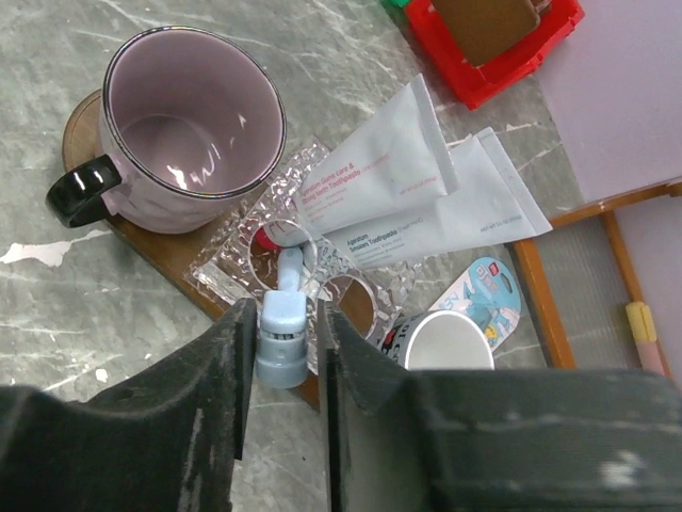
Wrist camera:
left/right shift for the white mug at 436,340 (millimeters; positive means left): -89
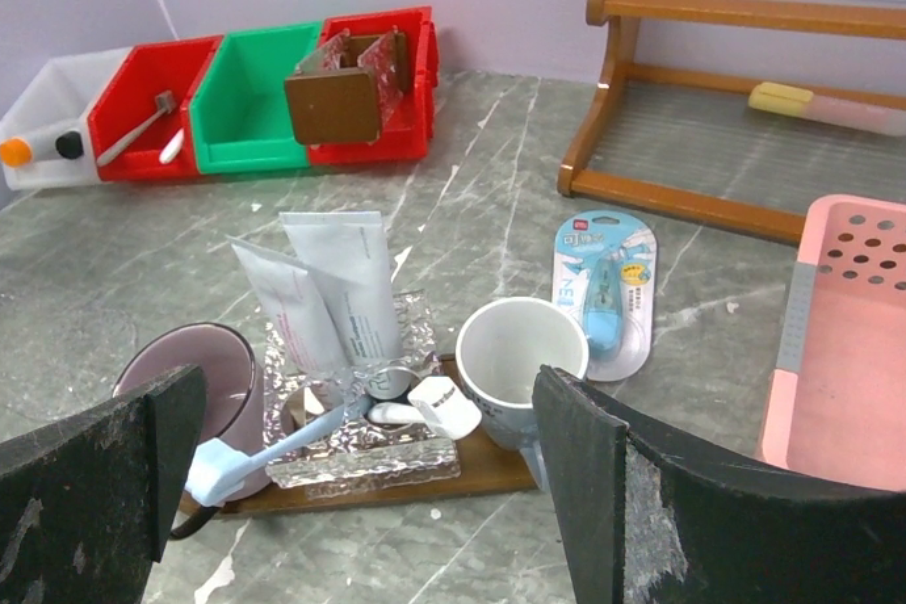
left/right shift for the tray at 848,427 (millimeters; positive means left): -294
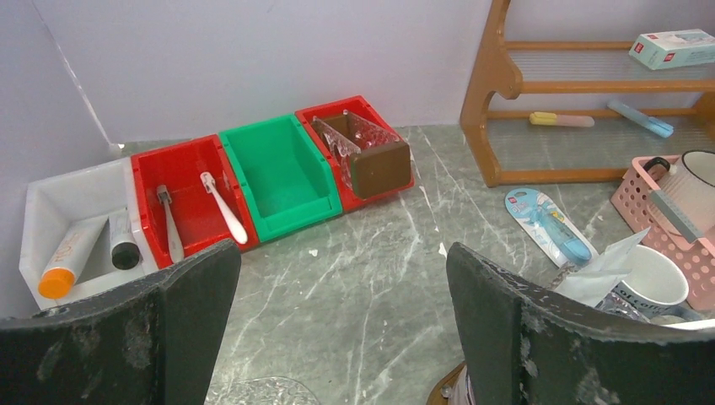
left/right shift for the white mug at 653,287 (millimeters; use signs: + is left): -314
